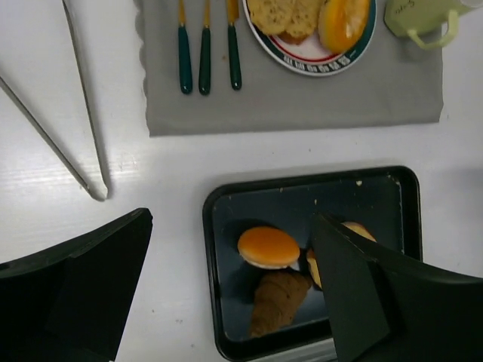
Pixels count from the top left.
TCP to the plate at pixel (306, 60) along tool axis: 30 cm
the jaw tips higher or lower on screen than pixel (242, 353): Higher
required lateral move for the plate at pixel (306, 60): Right
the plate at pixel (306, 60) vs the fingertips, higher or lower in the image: Higher
